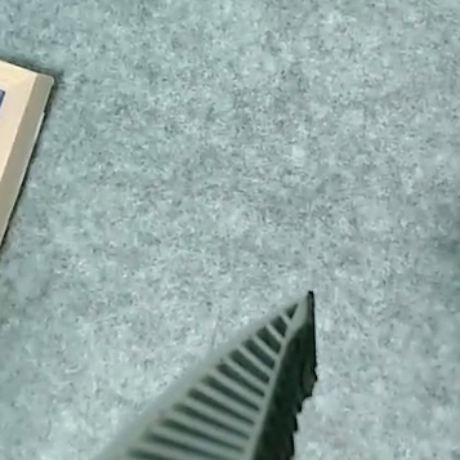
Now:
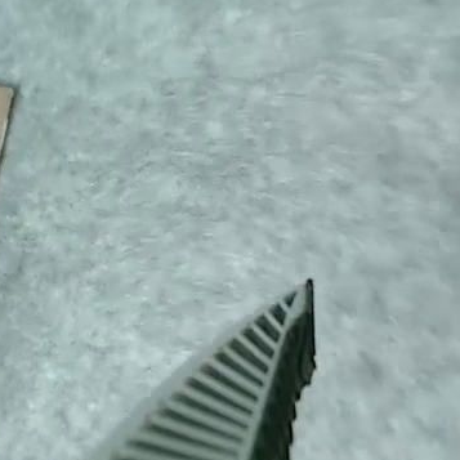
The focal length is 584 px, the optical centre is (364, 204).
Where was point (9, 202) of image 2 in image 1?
[38, 211]
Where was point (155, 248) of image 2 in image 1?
[208, 286]
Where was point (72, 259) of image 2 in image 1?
[107, 288]
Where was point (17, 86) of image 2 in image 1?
[59, 74]
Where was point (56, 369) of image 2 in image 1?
[76, 414]
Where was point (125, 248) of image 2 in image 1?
[172, 281]
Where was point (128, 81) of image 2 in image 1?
[194, 83]
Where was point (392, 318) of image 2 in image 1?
out of view
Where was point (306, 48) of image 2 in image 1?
[416, 66]
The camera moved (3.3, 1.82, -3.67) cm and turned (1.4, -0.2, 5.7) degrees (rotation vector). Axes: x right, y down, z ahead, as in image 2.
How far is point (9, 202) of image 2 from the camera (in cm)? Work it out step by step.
Same point in image 1: (38, 211)
Lens distortion: small
Corrected for the turn = (38, 211) rotated by (-1.4, 0.2, -5.7) degrees = (43, 257)
Parallax in y = 257 − 202 = 55 px
Pixels from centre = 257 − 204 = 53 px
Depth = (focal length × move down − pixels from centre × move ahead) / parallax = (584 × 1.82 − 53 × (-3.67)) / 55 = (1062.88 − (-194.51)) / 55 = 1257.39 / 55 = 22.9 cm
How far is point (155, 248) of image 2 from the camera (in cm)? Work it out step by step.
Same point in image 1: (208, 286)
Lens distortion: small
Corrected for the turn = (208, 286) rotated by (-1.4, 0.2, -5.7) degrees = (219, 316)
Parallax in y = 316 − 248 = 68 px
Pixels from centre = 316 − 204 = 112 px
Depth = (focal length × move down − pixels from centre × move ahead) / parallax = (584 × 1.82 − 112 × (-3.67)) / 68 = (1062.88 − (-411.04)) / 68 = 1473.92 / 68 = 21.7 cm
